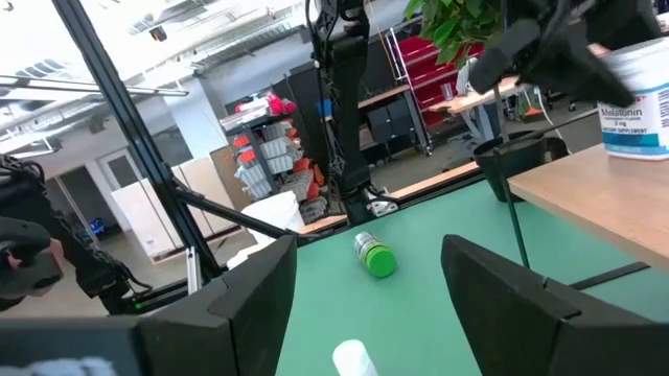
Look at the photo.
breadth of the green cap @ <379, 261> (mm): 43
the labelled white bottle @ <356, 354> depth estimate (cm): 30.5
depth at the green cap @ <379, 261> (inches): 20.3
